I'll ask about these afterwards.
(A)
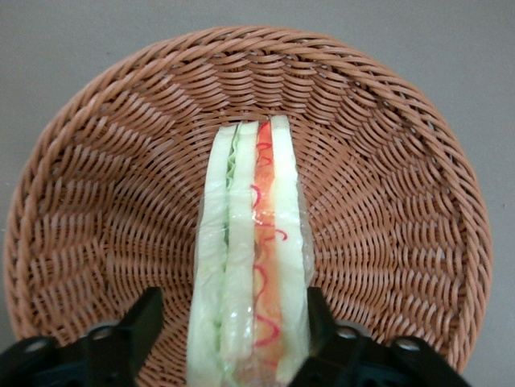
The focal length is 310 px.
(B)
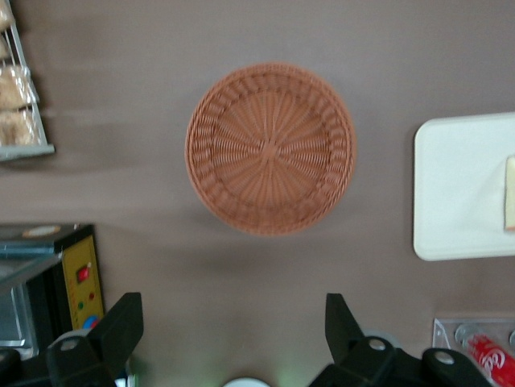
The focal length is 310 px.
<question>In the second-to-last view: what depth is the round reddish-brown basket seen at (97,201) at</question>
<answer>21.4 centimetres, roughly.</answer>
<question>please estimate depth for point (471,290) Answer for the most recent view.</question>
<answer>Somewhere near 62.1 centimetres.</answer>
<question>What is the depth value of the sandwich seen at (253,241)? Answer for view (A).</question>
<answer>About 14.7 centimetres.</answer>
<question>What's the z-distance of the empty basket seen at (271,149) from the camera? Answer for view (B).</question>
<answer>The camera is 57.9 centimetres from the empty basket seen at (271,149).</answer>
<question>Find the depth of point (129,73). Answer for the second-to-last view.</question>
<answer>The camera is 17.1 centimetres from point (129,73).</answer>
